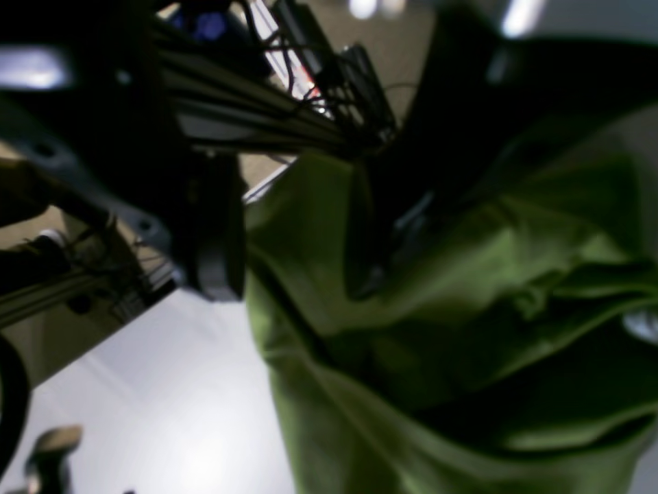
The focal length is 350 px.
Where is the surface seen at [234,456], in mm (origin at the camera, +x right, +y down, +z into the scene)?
(-71, 156, 266)

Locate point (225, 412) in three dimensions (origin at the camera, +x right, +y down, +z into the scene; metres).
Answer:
(-0.078, 0.124, 0.262)

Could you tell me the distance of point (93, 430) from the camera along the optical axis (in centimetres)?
28.5

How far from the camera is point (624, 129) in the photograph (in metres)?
0.190

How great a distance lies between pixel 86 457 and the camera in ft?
0.953

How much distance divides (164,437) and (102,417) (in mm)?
57

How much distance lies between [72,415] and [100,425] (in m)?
0.027

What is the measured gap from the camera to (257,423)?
0.258 meters

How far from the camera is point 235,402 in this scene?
0.259 meters

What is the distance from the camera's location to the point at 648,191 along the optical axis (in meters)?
0.193

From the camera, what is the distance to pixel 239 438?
0.263 meters

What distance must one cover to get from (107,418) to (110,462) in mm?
39

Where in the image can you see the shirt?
(468, 288)

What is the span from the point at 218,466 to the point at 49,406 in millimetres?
159

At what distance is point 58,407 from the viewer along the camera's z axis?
0.949 feet
